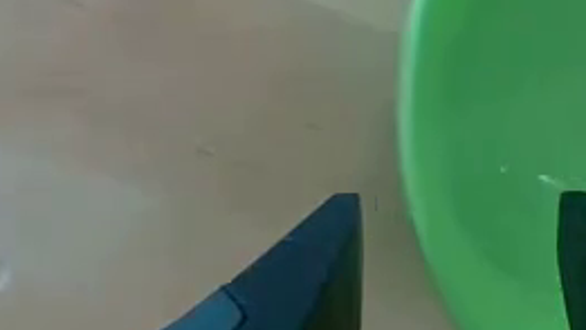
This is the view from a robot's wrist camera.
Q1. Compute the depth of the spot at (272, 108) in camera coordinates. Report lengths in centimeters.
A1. 14.4 centimeters or so.

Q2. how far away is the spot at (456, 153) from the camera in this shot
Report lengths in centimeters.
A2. It's about 14.6 centimeters away.

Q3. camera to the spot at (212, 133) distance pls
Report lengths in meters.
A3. The depth is 0.143 meters.

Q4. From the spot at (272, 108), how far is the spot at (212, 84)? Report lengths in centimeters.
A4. approx 1.2 centimeters

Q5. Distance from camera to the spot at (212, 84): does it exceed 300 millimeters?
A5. no

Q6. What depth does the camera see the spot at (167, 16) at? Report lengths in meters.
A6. The camera is 0.141 meters from the spot at (167, 16).

